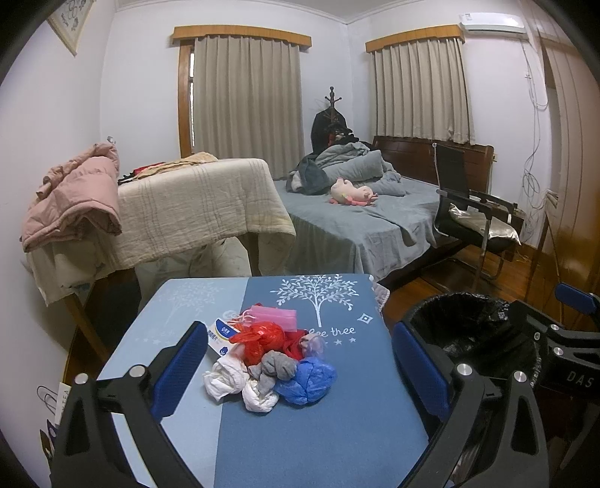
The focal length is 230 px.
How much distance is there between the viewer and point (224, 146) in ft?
7.745

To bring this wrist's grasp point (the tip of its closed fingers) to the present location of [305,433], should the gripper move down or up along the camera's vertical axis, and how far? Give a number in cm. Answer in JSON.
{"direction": "down", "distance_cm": 20.7}

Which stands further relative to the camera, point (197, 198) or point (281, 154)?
point (281, 154)

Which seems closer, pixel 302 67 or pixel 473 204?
pixel 473 204

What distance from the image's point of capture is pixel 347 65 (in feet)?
8.748

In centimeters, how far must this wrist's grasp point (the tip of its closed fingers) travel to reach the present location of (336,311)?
36.9

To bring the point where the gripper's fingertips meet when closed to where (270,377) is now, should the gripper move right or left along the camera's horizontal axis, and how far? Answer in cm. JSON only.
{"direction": "left", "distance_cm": 4.1}

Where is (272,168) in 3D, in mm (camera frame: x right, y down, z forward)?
(-359, -1117, 2785)

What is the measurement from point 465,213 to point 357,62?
307.4cm

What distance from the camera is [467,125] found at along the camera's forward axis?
67.17 inches

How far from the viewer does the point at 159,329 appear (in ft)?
1.398

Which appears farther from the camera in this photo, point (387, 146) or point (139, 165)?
point (387, 146)

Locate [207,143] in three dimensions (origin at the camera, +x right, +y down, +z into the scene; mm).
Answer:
(-1052, -1277, 2240)

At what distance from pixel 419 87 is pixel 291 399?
320.7cm

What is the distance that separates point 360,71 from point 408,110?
1.159 m

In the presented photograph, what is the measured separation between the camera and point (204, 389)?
0.307m

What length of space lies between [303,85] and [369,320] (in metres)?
3.231

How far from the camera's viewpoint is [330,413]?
271 millimetres

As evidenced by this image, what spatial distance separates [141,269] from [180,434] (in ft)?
6.239

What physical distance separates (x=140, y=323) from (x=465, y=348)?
0.796 meters

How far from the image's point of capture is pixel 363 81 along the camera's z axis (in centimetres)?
266.4

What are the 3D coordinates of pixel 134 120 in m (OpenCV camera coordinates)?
(-1.806, -1.470, 1.686)

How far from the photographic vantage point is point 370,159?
1.632 m

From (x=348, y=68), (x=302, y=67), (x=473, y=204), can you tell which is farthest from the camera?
(x=348, y=68)

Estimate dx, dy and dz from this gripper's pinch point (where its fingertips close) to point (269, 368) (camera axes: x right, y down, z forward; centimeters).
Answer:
(-4.1, 11.9, 15.4)

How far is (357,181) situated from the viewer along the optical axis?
1727 mm

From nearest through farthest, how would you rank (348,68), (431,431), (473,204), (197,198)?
(431,431) < (197,198) < (473,204) < (348,68)
